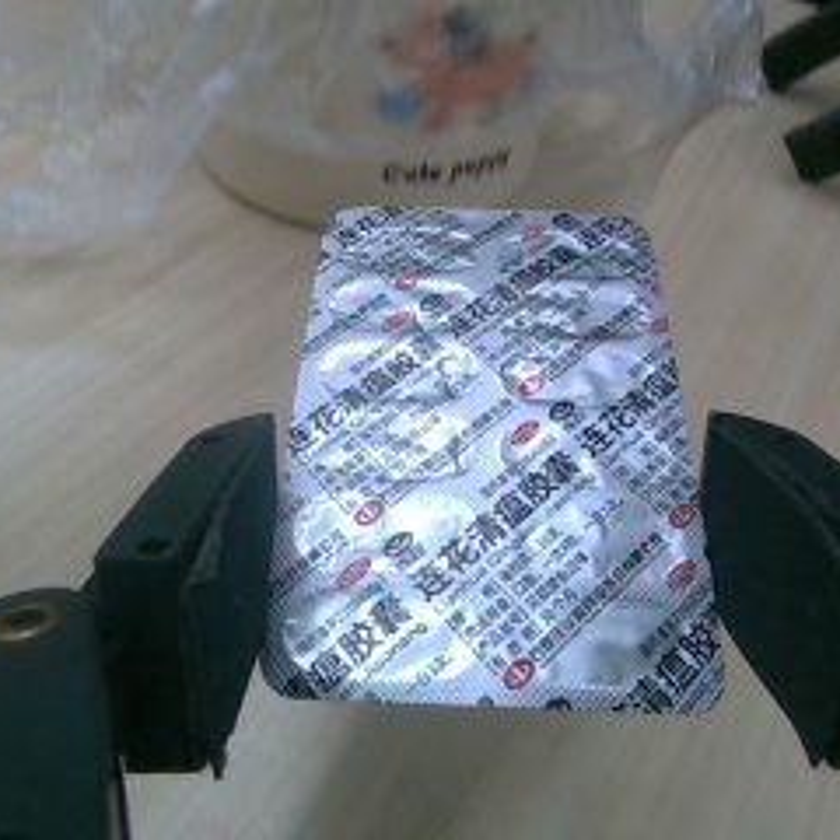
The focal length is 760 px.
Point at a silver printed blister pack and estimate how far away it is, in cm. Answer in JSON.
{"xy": [491, 568], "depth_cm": 9.3}
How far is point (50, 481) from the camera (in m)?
0.182
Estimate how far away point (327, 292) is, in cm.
12.5
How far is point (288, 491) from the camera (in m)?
0.098
